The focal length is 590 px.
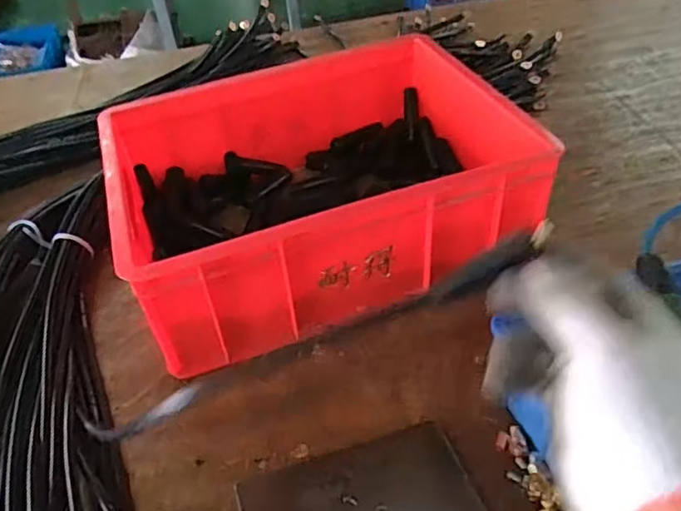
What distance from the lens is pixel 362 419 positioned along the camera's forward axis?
1.713 ft

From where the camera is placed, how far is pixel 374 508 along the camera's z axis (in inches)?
17.51

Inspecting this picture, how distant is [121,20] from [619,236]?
2281 mm

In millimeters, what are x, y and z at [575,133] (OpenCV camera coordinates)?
(310, -161, 809)

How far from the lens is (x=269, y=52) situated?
1034 millimetres

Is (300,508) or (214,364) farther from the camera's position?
(214,364)

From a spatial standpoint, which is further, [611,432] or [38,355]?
[38,355]

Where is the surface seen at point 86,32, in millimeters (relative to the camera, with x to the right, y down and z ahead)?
(-1045, -921, 2381)

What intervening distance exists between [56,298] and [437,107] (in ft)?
1.594

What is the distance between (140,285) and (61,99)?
0.693 meters

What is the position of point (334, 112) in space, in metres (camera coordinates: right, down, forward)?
(-0.008, -0.178, 0.741)

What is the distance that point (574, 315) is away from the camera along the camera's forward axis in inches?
12.47

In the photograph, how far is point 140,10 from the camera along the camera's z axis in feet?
7.837

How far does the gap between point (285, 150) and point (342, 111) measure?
0.282ft

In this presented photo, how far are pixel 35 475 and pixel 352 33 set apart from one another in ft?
2.807

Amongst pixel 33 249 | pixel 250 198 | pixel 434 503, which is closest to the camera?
pixel 434 503

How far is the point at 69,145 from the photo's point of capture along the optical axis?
0.840 metres

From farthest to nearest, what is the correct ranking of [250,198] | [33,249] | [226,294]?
[250,198] → [33,249] → [226,294]

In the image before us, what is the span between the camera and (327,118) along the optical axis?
0.742 m

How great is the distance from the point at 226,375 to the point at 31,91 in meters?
0.746

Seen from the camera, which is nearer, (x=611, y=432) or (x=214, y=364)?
(x=611, y=432)

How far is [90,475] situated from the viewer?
18.67 inches

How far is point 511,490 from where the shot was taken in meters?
0.465
